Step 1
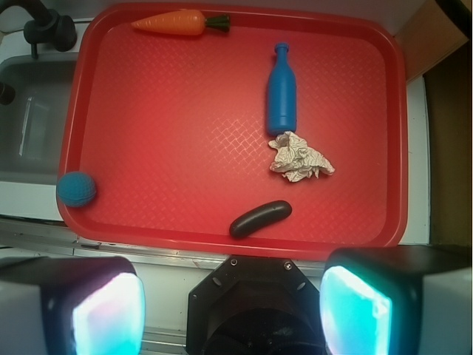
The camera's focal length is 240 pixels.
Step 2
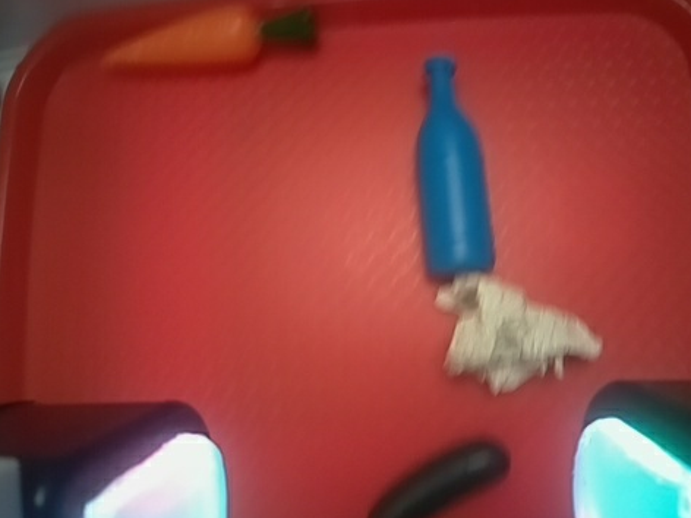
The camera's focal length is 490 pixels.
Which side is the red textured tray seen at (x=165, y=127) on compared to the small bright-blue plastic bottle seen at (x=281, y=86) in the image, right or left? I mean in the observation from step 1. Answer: Left.
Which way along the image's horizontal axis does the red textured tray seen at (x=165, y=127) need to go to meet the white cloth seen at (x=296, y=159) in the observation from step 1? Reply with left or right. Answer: Right.
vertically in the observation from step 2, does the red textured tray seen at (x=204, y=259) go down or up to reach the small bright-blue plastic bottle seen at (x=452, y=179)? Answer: Up.
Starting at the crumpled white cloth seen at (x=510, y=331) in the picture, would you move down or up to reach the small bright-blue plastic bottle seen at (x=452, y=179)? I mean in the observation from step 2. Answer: Up.
